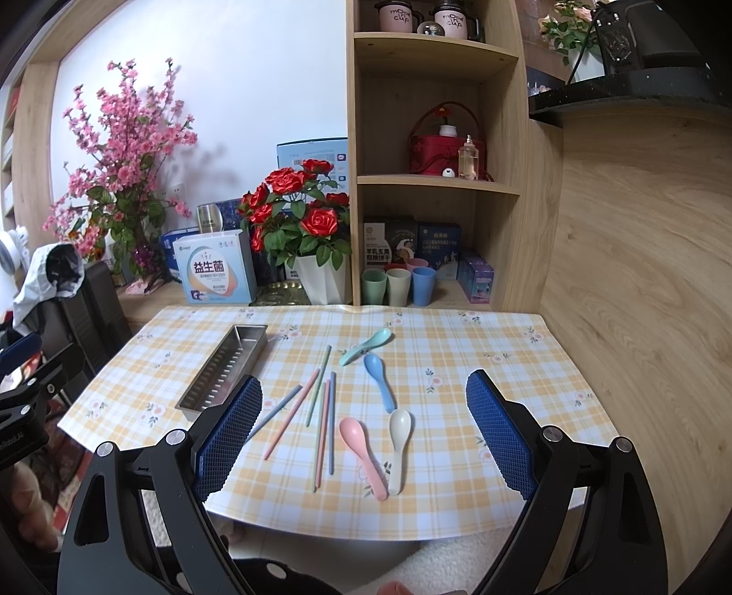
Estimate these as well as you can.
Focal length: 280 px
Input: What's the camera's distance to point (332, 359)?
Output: Approx. 598mm
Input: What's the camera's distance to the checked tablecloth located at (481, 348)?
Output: Approx. 614mm
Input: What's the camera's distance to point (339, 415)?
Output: Approx. 458mm
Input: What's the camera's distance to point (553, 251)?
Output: Approx. 639mm
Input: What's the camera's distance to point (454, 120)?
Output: Approx. 765mm
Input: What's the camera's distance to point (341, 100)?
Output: Approx. 814mm
